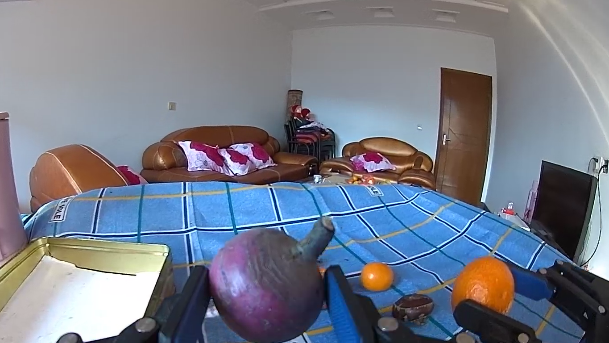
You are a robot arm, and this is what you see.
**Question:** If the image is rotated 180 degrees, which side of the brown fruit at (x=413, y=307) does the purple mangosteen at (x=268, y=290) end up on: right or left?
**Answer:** right

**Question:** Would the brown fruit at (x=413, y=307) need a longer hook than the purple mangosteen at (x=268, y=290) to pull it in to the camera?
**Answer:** yes

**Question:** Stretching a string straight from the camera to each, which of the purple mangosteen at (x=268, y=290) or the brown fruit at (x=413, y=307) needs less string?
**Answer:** the purple mangosteen

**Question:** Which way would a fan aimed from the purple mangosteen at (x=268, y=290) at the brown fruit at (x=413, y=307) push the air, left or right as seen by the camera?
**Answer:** right

